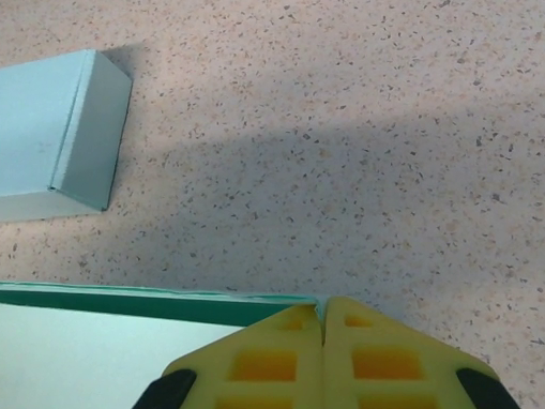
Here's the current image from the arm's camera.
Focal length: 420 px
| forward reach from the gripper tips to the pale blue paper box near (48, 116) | 18.6 cm |
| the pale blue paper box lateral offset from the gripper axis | Left by 17.6 cm |
